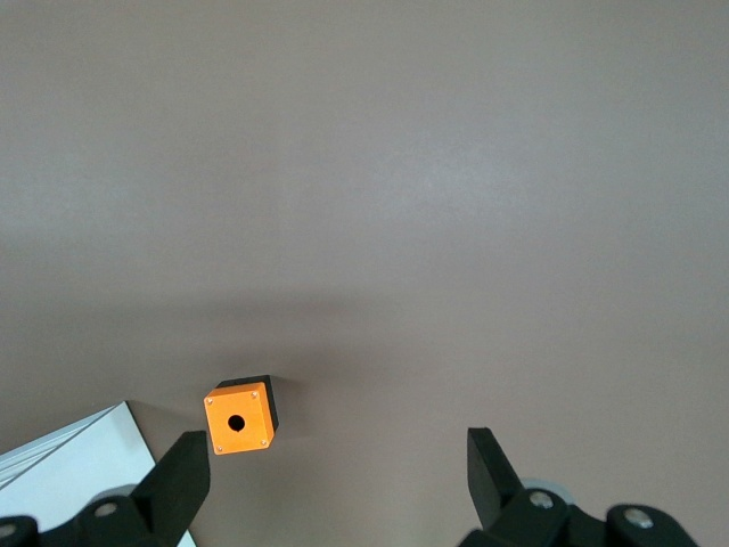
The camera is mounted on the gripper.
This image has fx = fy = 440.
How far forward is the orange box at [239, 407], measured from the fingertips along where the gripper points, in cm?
38.0 centimeters from the fingertips.
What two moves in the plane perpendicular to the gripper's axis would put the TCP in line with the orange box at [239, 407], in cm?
Go 14.7 centimeters left and 15.3 centimeters down.
